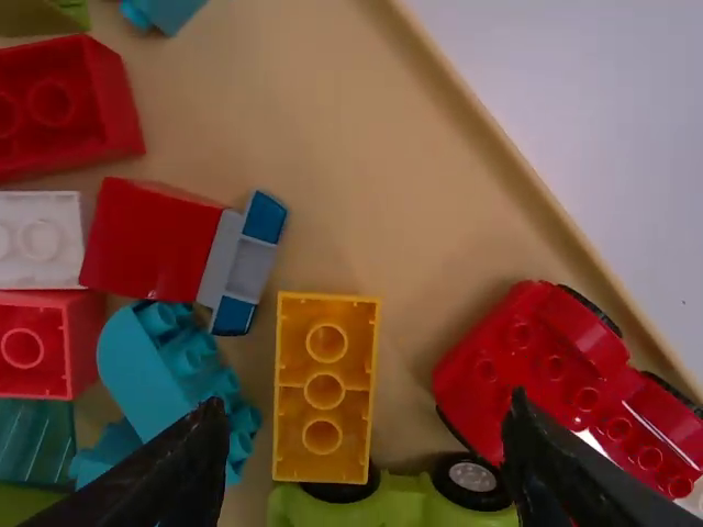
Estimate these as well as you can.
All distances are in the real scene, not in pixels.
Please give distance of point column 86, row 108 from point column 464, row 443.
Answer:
about 0.157 metres
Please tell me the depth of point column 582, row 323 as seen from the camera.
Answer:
about 0.133 metres
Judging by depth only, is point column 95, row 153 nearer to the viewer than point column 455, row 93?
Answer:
yes
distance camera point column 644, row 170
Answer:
about 0.151 metres
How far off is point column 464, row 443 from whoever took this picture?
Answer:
about 0.145 metres
